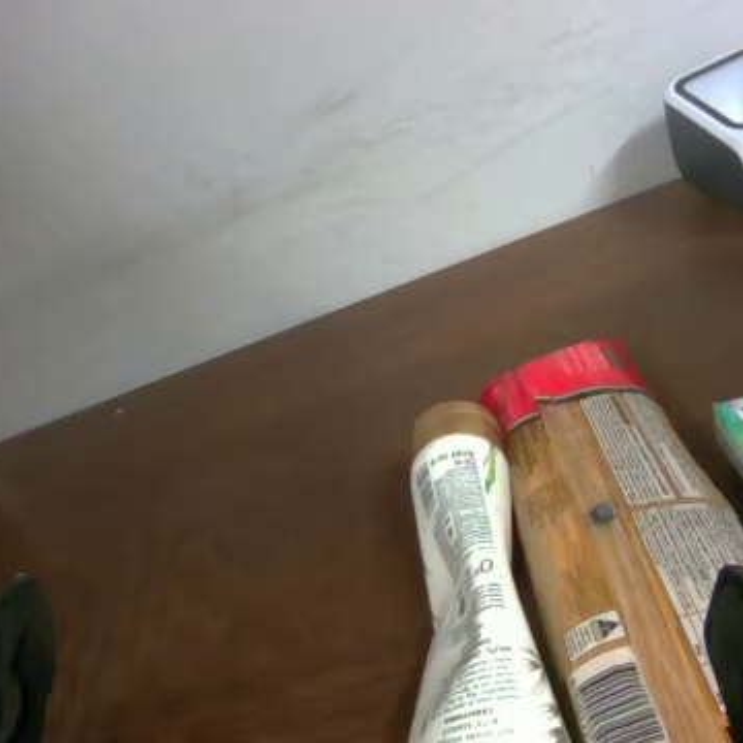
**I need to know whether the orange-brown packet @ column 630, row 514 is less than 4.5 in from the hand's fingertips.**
No.

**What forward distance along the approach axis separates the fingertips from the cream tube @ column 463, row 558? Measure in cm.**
13.6 cm.

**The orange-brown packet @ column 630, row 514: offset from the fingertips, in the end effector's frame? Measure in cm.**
Right by 9.5 cm, down by 9.1 cm, forward by 13.8 cm.

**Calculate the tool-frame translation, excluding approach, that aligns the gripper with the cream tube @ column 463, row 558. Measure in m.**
Right by 0.031 m, down by 0.111 m.

